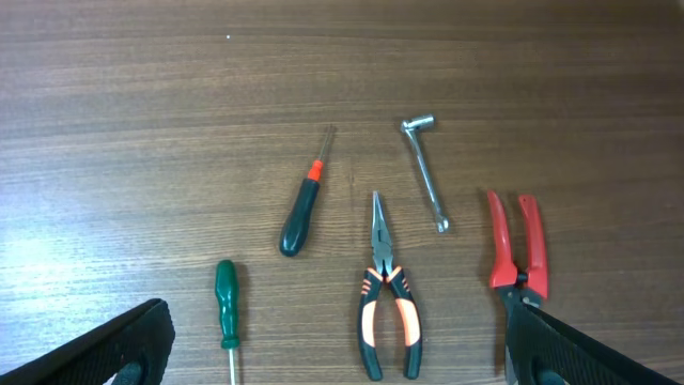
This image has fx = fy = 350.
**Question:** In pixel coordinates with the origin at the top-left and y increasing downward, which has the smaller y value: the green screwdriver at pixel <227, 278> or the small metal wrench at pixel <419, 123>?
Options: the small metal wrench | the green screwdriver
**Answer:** the small metal wrench

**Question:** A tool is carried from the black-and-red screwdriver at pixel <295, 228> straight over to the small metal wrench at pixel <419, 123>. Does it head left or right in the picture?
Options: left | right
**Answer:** right

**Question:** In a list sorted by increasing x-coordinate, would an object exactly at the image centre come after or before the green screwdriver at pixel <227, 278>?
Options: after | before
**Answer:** after

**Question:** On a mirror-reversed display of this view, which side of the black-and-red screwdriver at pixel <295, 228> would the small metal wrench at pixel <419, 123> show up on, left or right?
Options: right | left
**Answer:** left

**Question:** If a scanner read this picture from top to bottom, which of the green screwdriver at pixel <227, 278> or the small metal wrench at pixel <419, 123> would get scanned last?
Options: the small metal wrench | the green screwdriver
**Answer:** the green screwdriver

